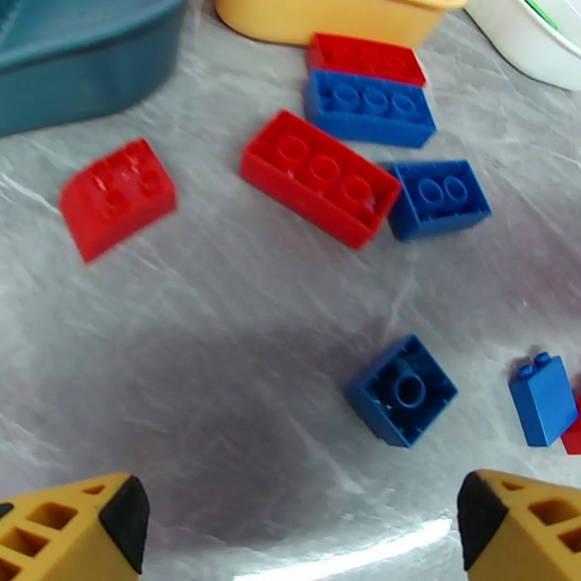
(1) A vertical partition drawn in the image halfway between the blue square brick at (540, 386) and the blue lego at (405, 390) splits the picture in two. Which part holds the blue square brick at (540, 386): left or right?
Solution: right
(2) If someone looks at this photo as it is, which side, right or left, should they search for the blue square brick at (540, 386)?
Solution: right
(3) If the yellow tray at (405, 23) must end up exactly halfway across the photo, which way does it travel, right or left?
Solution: left
